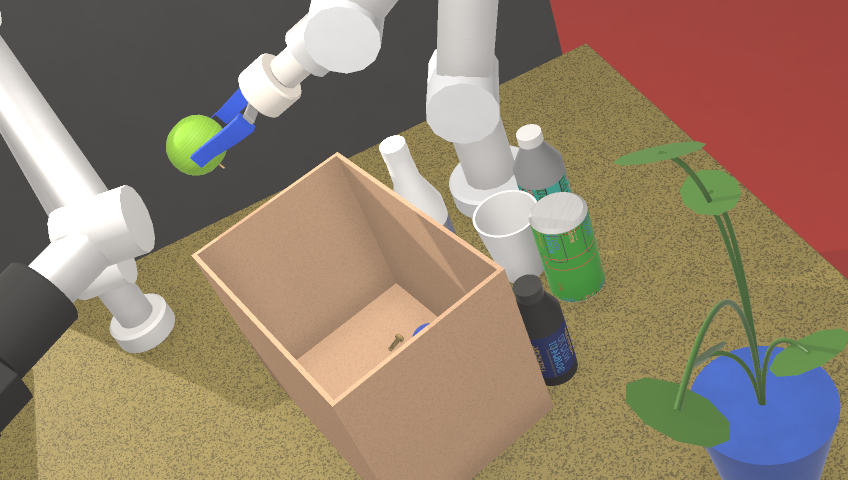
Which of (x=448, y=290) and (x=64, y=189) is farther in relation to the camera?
(x=448, y=290)

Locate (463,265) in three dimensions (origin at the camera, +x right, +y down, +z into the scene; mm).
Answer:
(39, 25, 953)

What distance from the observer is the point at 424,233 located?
0.99 meters

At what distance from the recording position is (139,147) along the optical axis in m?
1.50

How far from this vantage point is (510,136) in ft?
4.50

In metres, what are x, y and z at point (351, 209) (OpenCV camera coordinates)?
(-0.086, -0.036, 1.129)

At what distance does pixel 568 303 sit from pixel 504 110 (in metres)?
0.41

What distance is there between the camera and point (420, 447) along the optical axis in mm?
917

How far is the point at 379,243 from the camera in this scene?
1.17m

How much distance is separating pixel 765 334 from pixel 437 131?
44.5 cm

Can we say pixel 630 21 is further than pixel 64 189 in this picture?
Yes

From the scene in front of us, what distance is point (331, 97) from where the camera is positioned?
5.115ft

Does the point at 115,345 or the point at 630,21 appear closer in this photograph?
the point at 115,345

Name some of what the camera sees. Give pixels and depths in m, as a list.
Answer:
- bottle (546, 330): 0.980 m

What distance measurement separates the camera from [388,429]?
878mm

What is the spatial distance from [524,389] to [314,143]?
75.3 cm

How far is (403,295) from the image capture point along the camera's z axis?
1.21 meters

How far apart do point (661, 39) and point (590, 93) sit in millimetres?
1355
